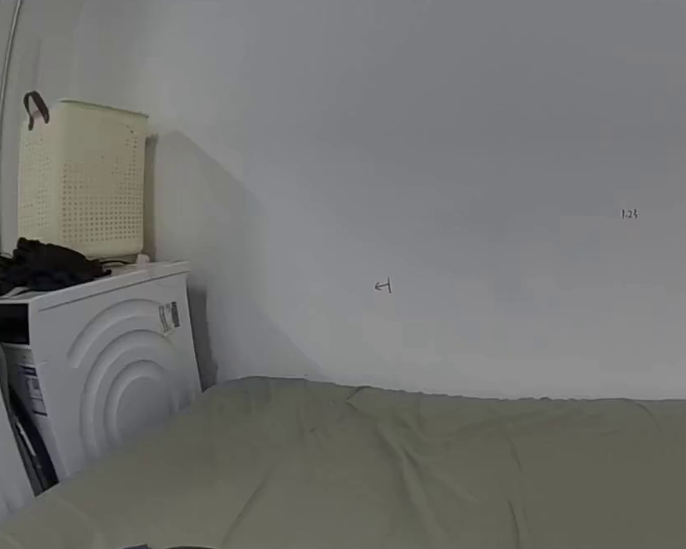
* **depth to the spot at pixel column 430, row 545:** 1.9 ft
* **depth to the spot at pixel column 181, row 59:** 5.0 ft
* **depth to the spot at pixel column 280, row 74:** 4.5 ft
* **depth to the spot at pixel column 365, row 487:** 2.4 ft
* **depth to the spot at pixel column 364, row 289:** 4.3 ft
* **depth to the spot at pixel column 318, row 438:** 3.1 ft
